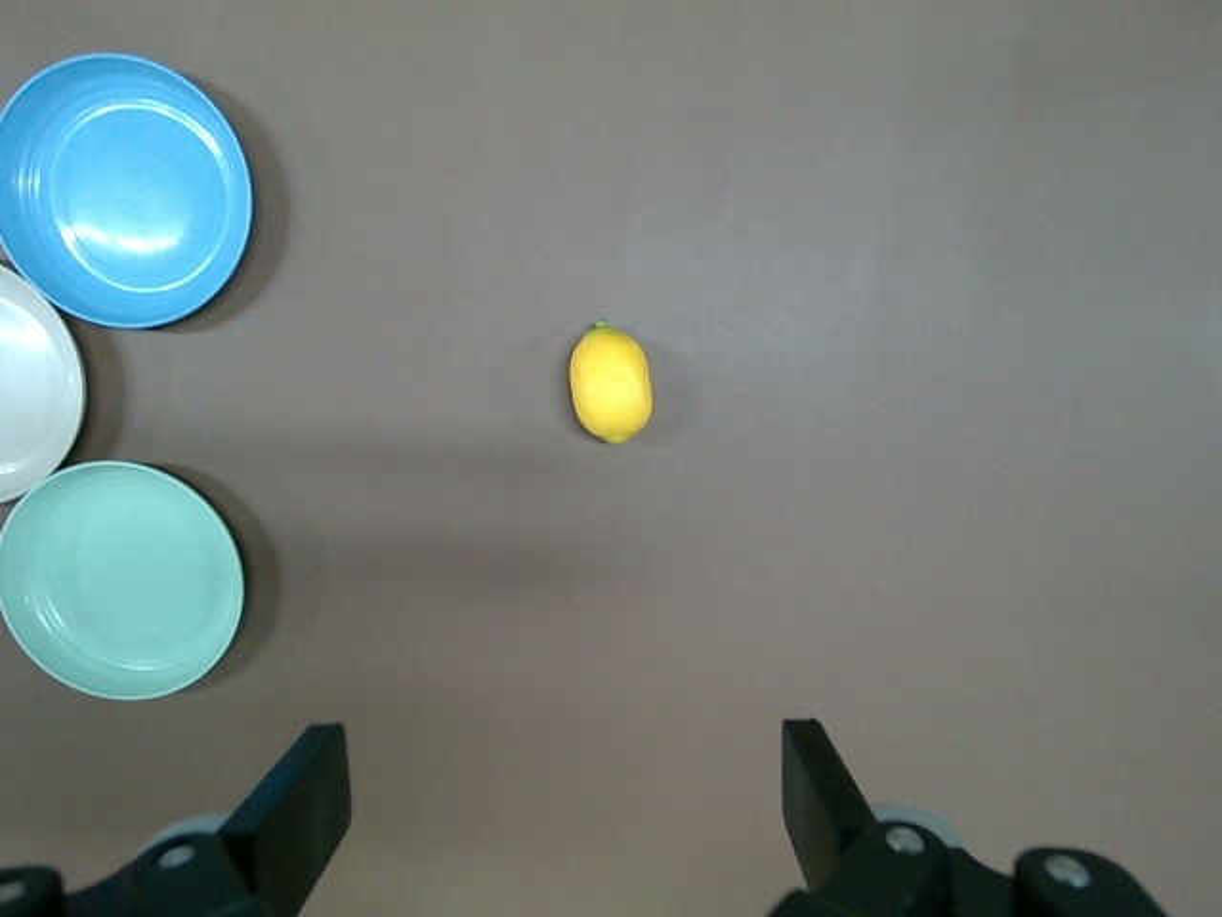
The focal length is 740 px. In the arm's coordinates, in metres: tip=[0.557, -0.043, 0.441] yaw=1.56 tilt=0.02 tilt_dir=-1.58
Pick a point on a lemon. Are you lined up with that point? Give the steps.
Lemon: at (608, 367)
Going straight down, the gripper lands at: (606, 471)
Gap right in the image ≈ 0.004 m
Gap up in the image ≈ 0.084 m
Image right, in the arm's axes = (cos(yaw), sin(yaw)) = (cos(1.56), sin(1.56)) = (0.011, 1.000)
Image up, in the arm's axes = (-sin(yaw), cos(yaw)) = (-1.000, 0.011)
Move = gap right * image right + gap up * image up = 0.004 * (0.011, 1.000) + 0.084 * (-1.000, 0.011) = (-0.084, 0.005) m
Goal = tip + move = (0.557, -0.043) + (-0.084, 0.005) = (0.473, -0.038) m
Distance to move = sqrt((-0.084)^2 + 0.005^2) = 0.084 m
Lined up (within 0.02 m)? 0.084 >= 0.02, so no
